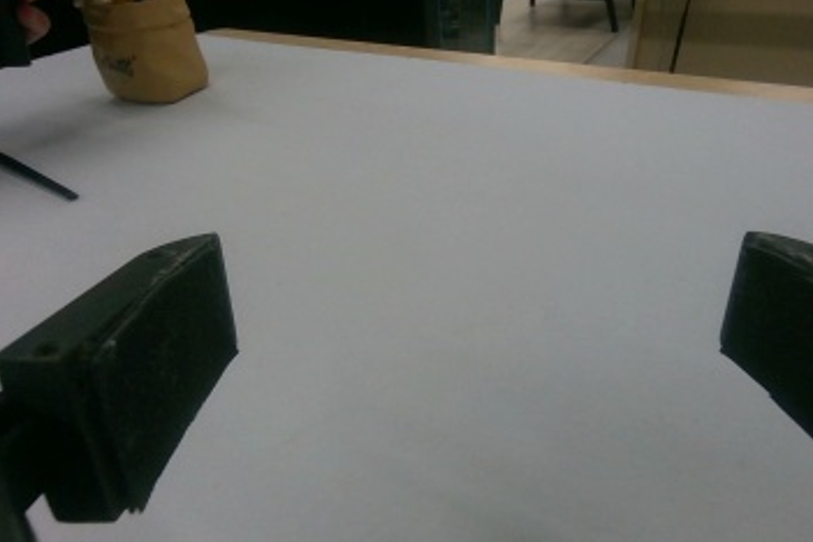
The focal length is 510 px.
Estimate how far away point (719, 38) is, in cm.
133.3
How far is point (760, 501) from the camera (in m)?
0.136
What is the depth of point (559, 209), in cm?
25.9
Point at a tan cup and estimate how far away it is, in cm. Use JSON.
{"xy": [151, 63], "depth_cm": 39.6}
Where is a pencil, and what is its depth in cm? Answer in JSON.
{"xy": [59, 191], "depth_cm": 29.9}
